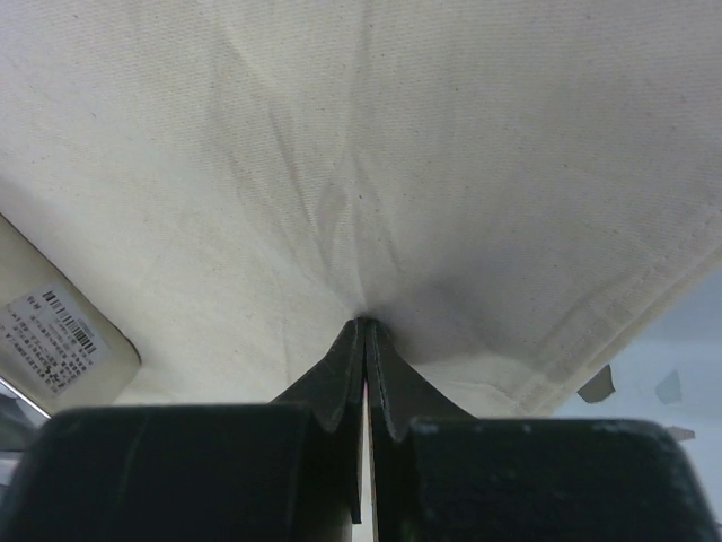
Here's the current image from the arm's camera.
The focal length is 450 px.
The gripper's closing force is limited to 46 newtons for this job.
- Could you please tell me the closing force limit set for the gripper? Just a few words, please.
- 46 newtons
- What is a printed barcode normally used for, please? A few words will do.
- Identifying items by scanning
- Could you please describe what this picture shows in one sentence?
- A dark two-fingered gripper is closed against a wrinkled cream-coloured fabric, with a beige object bearing a white barcode label at the left and a pale surface with grey marks at the lower right.
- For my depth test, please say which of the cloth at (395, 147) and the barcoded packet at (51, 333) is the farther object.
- the barcoded packet
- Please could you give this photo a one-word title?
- Fabric
